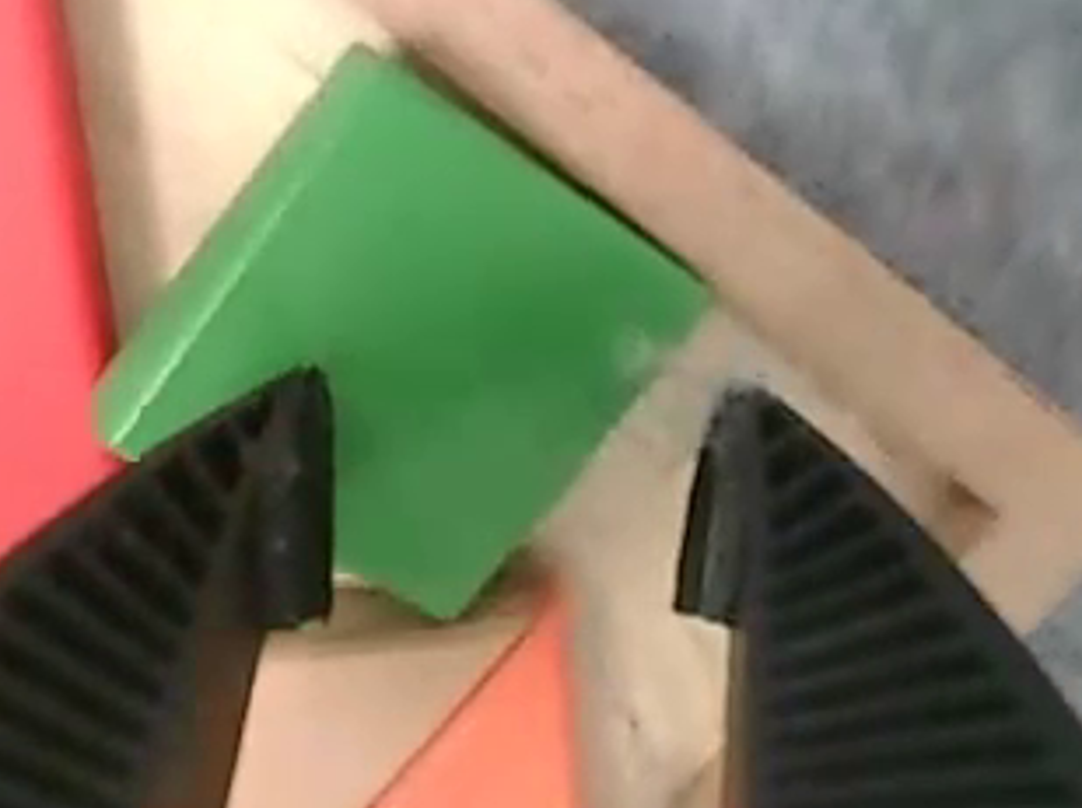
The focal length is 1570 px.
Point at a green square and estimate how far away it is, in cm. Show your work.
Pixel: (484, 320)
Opposite edges: (221, 220), (564, 486)
Size in pixels = sqrt((564 - 221)**2 + (486 - 220)**2) = 434 px
Real size ~ 3.6 cm
Depth = focal length * real size / size in pixels = 1570 * 3.6 / 434 = 13.0 cm
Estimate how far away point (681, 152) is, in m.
0.129
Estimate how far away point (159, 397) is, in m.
0.126
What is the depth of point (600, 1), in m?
0.134
